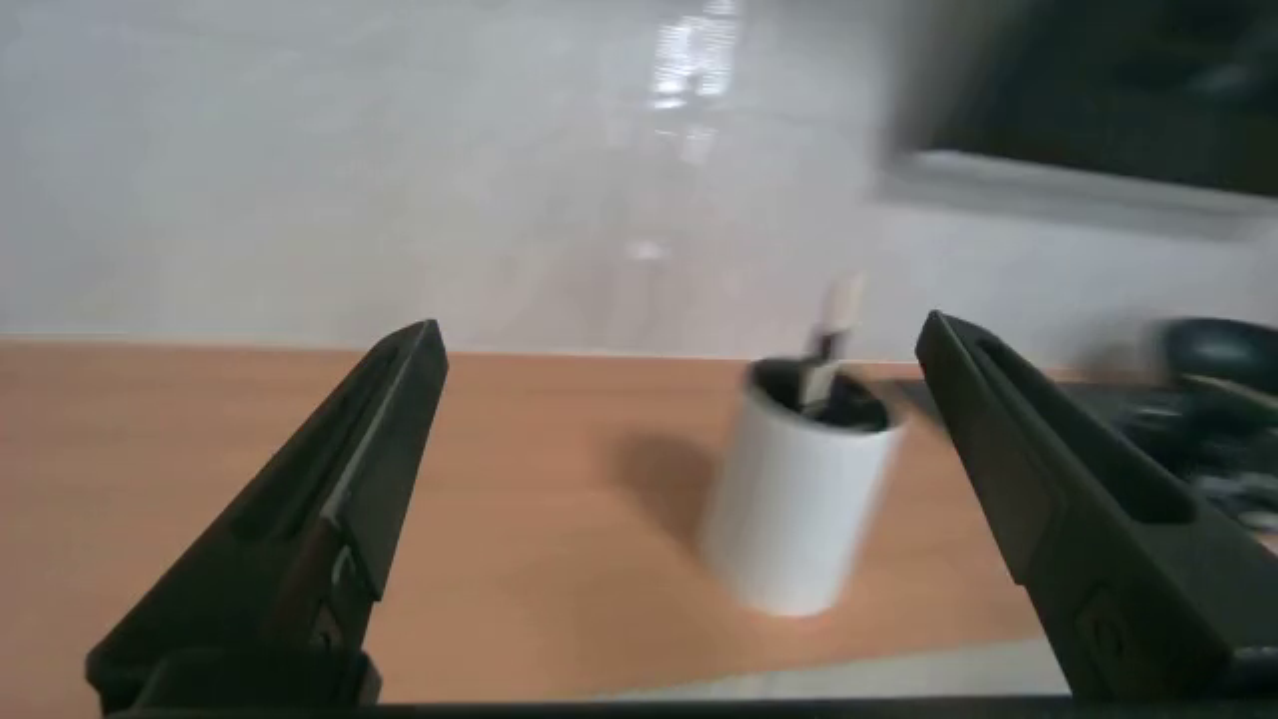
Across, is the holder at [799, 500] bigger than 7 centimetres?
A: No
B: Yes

B: Yes

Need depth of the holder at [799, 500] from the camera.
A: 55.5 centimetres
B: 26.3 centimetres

A: 55.5 centimetres

